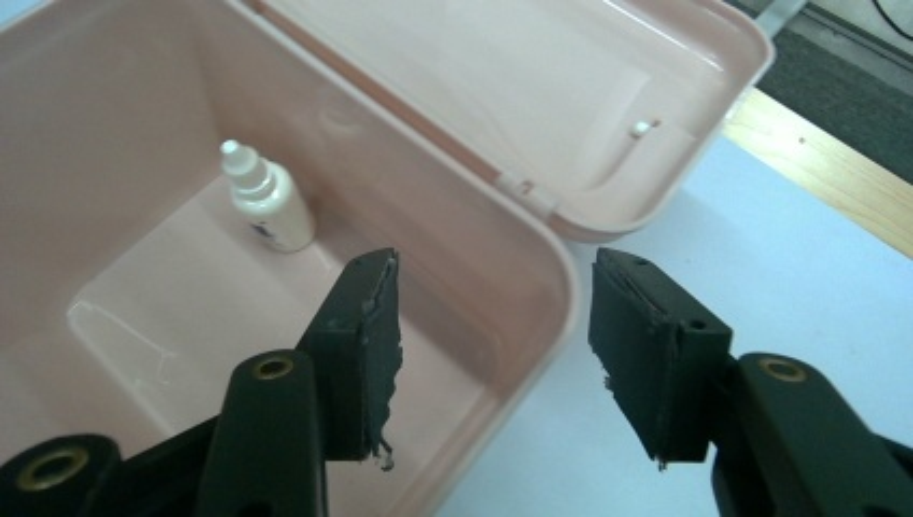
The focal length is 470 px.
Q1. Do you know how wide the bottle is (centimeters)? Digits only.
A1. 3.0

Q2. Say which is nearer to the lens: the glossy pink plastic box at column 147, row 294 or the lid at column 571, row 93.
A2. lid

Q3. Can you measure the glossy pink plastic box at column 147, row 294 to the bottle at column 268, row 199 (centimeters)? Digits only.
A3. 10.0

